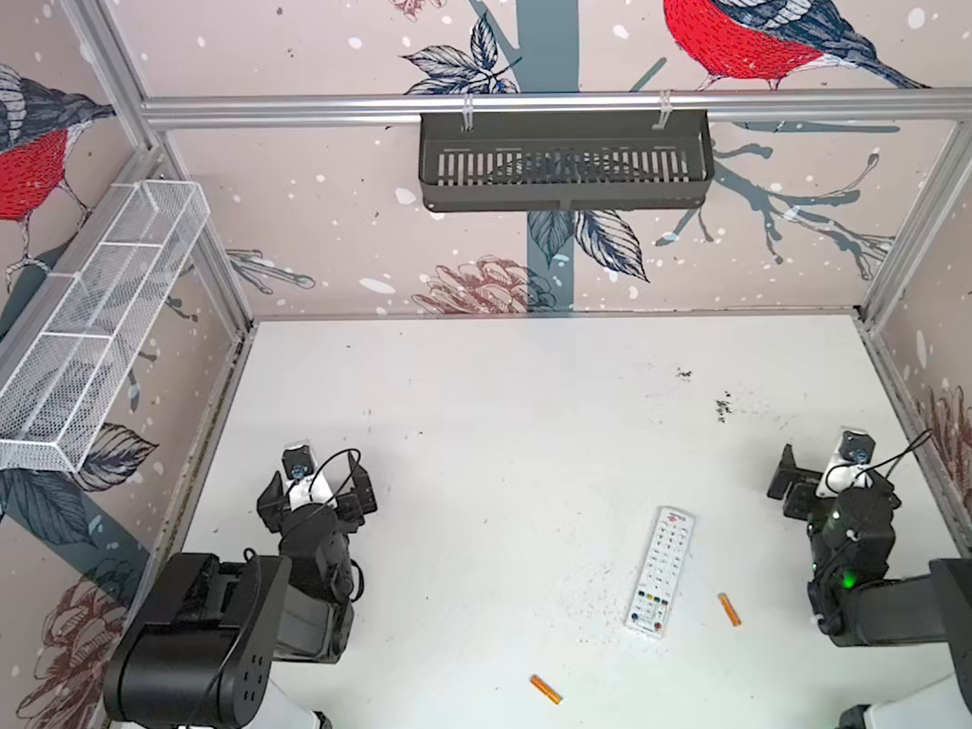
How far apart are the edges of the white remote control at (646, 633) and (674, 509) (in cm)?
17.7
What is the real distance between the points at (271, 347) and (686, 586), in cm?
83.8
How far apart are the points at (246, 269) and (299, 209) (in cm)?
18.3
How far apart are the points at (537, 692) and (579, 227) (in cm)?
74.2
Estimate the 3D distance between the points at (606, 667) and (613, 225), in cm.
71.4
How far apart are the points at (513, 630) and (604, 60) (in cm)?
79.9
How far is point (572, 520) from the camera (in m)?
0.972
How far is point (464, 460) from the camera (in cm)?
104.9
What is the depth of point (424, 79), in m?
0.966
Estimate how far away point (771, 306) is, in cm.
129.0
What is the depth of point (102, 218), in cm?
88.1
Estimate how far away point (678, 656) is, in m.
0.849
